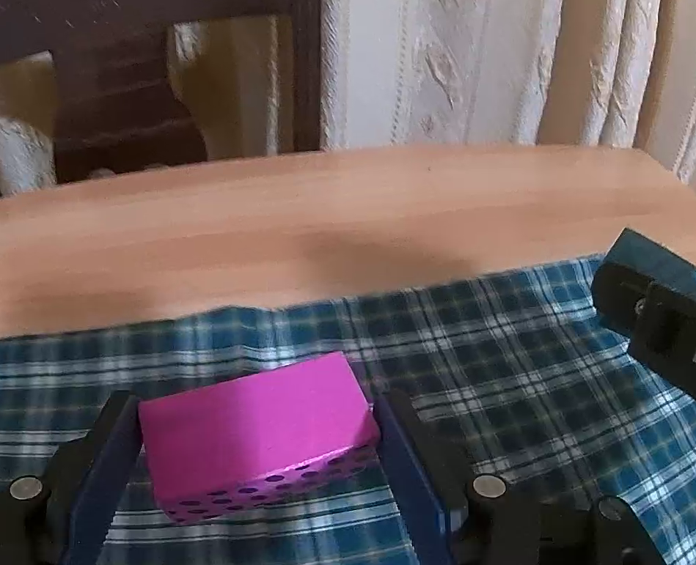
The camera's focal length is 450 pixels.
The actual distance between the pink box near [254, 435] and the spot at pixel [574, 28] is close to 71.0 centimetres.
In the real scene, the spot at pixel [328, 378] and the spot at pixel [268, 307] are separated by 11.5 centimetres, point to point.
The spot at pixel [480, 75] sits 55.9 centimetres from the camera.
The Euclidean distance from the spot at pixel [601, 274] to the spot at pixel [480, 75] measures 50.2 centimetres.
